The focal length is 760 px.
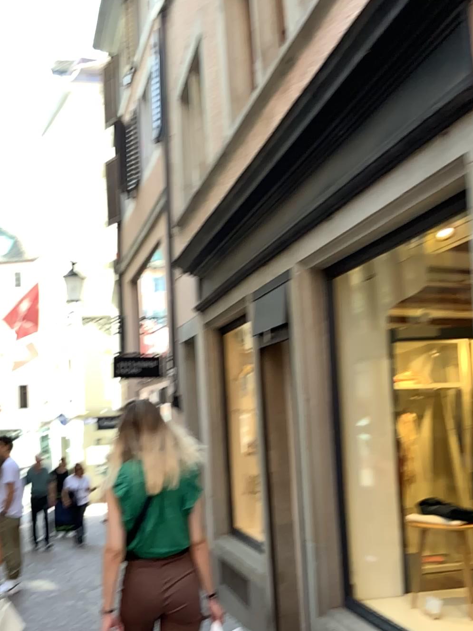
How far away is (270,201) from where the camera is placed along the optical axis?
16.2 feet

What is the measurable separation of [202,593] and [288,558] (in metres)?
1.81

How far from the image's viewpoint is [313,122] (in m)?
4.11

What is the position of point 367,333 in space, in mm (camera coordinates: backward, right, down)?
(-4617, 786, 107)

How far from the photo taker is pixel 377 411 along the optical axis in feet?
15.0

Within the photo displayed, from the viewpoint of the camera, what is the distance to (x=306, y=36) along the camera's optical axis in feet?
14.8

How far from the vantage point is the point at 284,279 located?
15.7 ft

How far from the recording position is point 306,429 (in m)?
4.52

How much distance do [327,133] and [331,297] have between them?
103cm

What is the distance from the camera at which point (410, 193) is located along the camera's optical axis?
3.25 meters

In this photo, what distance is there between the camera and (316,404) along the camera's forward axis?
4528 mm

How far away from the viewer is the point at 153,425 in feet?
10.3

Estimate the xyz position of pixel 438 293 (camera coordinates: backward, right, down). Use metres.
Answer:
(-4.82, 1.26, -0.13)

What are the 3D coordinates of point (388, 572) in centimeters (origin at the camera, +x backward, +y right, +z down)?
(-445, 90, 152)
